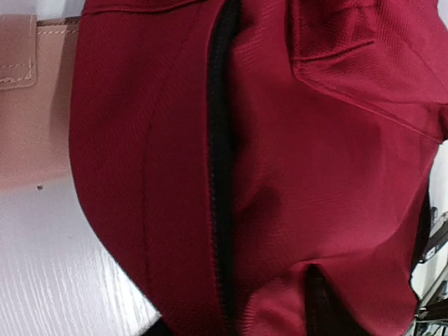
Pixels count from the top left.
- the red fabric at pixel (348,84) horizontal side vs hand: Right
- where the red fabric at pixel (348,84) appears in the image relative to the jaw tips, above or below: Above
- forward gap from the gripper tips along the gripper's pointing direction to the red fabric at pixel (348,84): 4.4 centimetres
